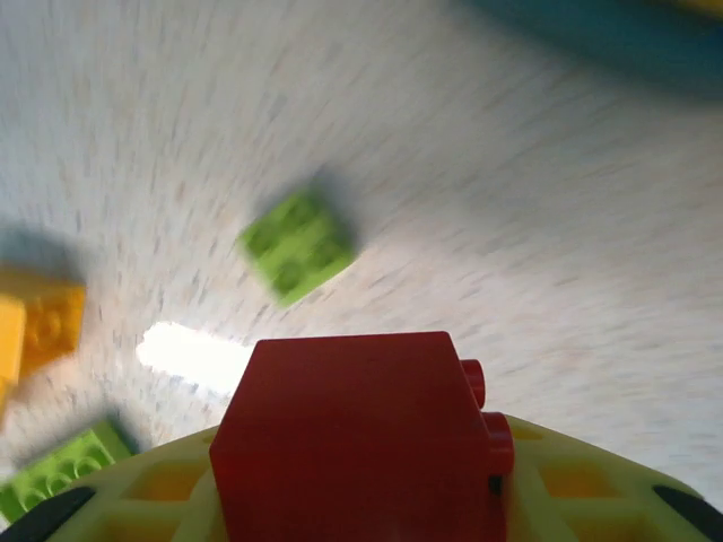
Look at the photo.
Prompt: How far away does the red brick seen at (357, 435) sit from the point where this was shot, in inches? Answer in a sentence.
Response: From the lens, the red brick seen at (357, 435) is about 2.5 in away.

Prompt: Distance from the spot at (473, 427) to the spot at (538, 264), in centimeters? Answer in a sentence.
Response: The 3D distance between the spot at (538, 264) and the spot at (473, 427) comes to 12.1 cm.

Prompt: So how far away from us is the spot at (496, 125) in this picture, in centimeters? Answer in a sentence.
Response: The range from the camera to the spot at (496, 125) is 16.1 cm.

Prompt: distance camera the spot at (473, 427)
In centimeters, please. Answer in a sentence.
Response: The distance from the camera to the spot at (473, 427) is 6.2 cm.

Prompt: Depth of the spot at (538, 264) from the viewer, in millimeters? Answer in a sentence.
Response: Looking through the camera, the spot at (538, 264) is about 168 mm away.

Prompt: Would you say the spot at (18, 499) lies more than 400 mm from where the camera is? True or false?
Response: False.

